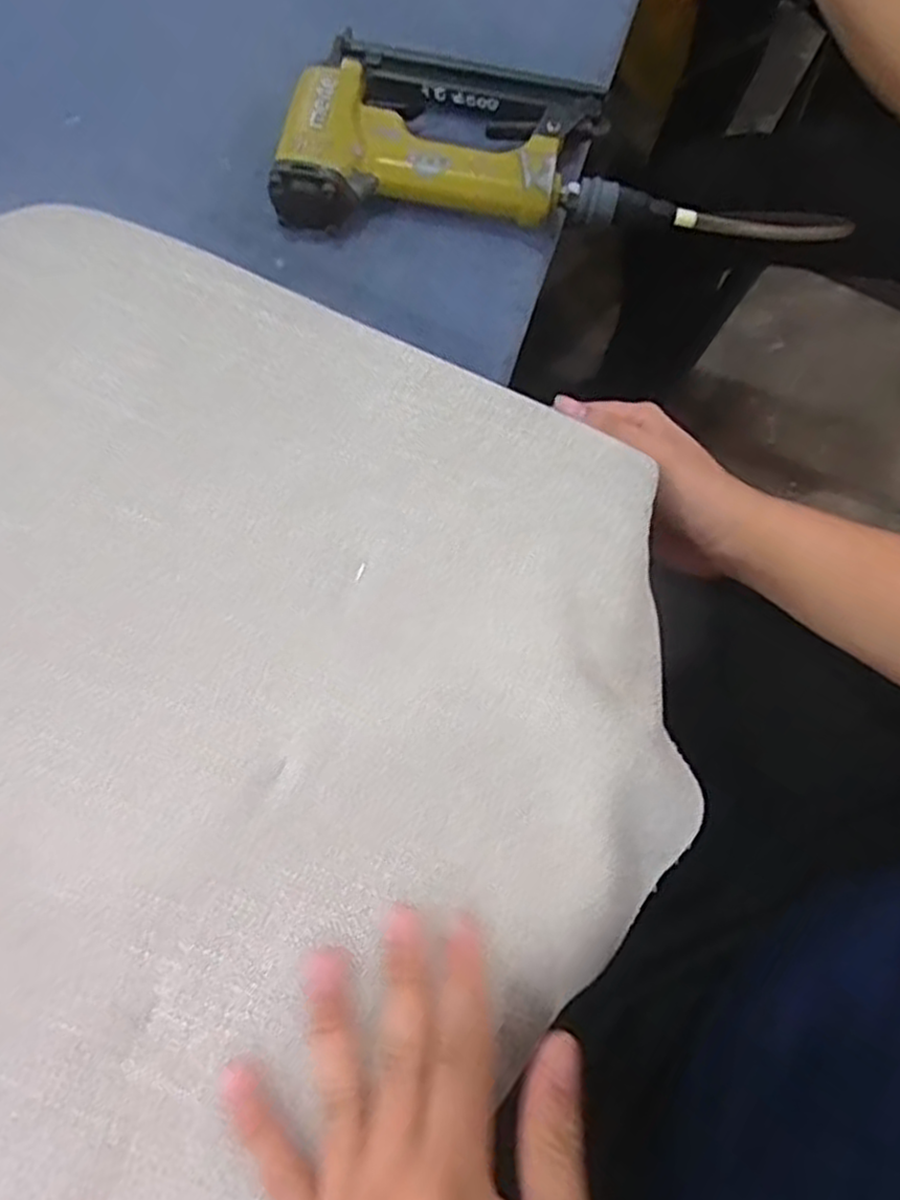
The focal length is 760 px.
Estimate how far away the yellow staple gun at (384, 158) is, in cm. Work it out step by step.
Edge pixels: (283, 122), (560, 184)
Actual span ~ 18.0 cm
Span in the image = sqrt((560 - 283)**2 + (184 - 122)**2) = 284 px
Distance from the camera = focal length * actual span / span in the image = 760 * 18.0 / 284 = 48.2 cm
